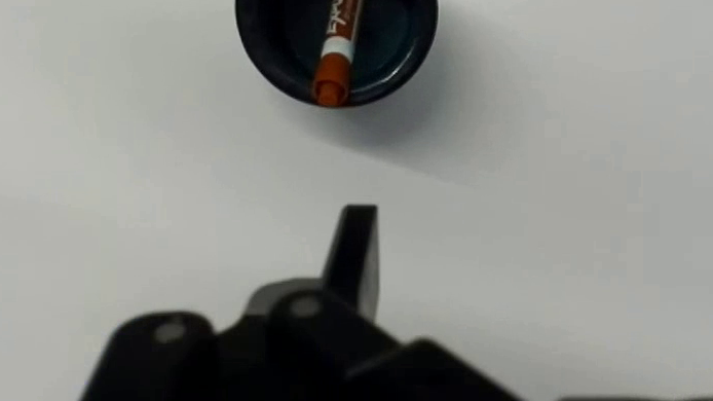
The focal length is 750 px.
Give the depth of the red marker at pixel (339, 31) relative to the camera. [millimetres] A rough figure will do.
Close to 401 mm.
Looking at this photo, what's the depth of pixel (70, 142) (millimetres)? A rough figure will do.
That's 499 mm.
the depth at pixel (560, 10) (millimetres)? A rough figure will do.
474 mm, roughly.
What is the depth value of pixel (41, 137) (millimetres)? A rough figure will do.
I'd say 499 mm.
